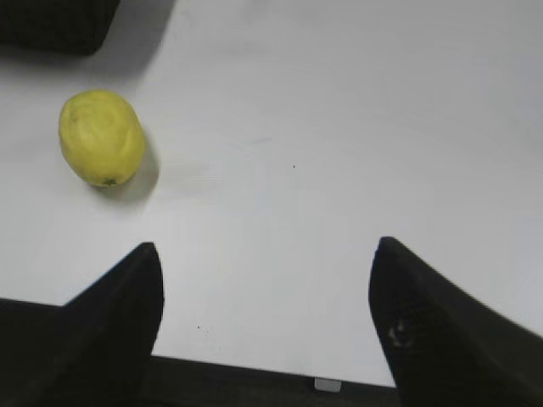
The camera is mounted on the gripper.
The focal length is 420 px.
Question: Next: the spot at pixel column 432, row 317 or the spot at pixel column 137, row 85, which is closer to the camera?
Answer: spot at pixel column 432, row 317

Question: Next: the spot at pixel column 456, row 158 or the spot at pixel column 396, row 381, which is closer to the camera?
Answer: spot at pixel column 396, row 381

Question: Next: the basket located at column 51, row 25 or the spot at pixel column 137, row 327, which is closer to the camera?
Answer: spot at pixel column 137, row 327

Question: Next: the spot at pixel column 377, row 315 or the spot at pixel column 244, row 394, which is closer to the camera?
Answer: spot at pixel column 377, row 315

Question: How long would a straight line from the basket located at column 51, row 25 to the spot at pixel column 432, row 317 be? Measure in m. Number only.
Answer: 0.435

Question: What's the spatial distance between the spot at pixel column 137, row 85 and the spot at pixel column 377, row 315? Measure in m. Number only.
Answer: 0.380

